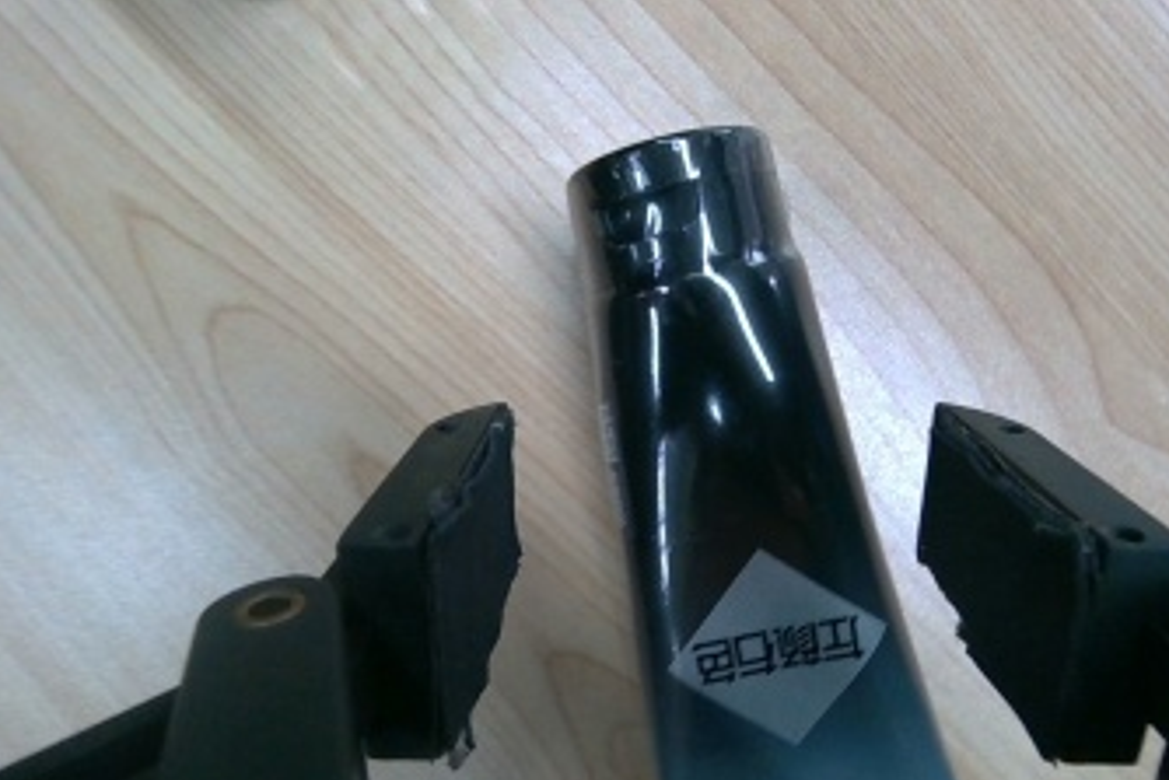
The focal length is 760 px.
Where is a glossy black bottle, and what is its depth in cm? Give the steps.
Pixel: (796, 757)
Edge pixels: (628, 538), (856, 471)
Apparent size = sqrt((856 - 628)^2 + (538 - 471)^2) = 238 px
Actual size ≈ 4.2 cm
Depth = focal length * actual size / apparent size = 760 * 4.2 / 238 = 13.4 cm
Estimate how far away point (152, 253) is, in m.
0.16
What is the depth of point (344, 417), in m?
0.16
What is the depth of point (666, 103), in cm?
16.3
